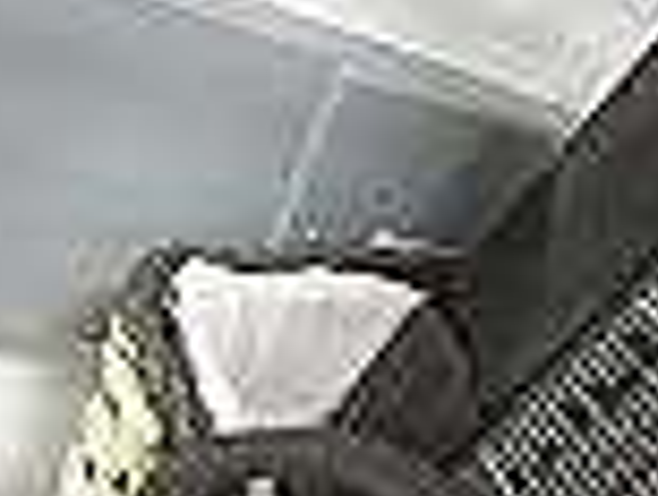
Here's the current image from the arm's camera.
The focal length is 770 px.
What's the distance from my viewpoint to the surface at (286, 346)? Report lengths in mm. 246 mm
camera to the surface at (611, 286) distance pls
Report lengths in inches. 7.8 in
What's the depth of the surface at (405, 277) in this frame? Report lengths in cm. 25.1 cm
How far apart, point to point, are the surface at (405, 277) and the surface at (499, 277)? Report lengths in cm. 3.5 cm
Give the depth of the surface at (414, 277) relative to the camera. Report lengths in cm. 25.1 cm
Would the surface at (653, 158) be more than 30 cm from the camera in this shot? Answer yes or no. No
